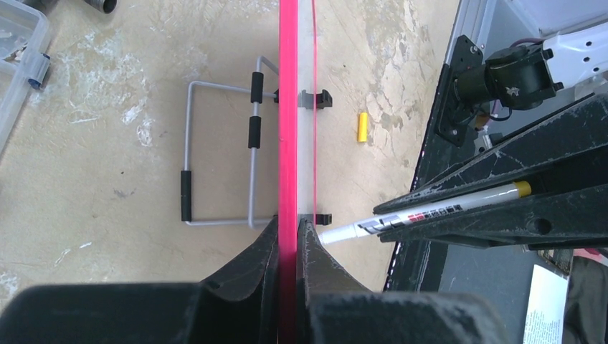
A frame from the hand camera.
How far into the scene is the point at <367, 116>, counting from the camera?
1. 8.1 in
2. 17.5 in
2
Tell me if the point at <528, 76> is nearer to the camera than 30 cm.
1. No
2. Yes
1
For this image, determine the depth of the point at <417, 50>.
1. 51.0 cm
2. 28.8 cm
1
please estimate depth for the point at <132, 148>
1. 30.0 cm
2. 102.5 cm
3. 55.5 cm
1
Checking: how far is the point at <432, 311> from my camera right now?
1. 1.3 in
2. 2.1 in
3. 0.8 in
1
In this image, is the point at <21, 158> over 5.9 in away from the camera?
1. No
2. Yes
2
